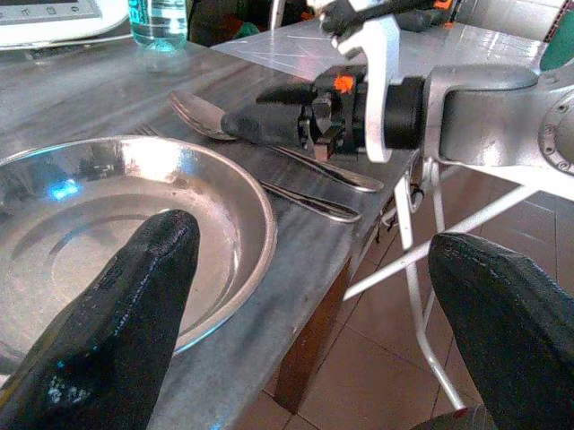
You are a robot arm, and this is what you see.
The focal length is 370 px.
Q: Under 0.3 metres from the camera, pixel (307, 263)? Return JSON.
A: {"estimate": true}
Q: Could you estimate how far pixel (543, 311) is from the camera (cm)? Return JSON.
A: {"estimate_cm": 6.4}
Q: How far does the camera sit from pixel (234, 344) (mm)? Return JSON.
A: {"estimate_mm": 176}
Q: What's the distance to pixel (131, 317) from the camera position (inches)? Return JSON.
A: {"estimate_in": 2.5}
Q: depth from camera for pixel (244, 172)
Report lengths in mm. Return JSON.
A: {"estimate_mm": 222}
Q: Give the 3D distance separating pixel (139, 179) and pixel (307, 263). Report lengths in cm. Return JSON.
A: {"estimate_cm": 12.0}
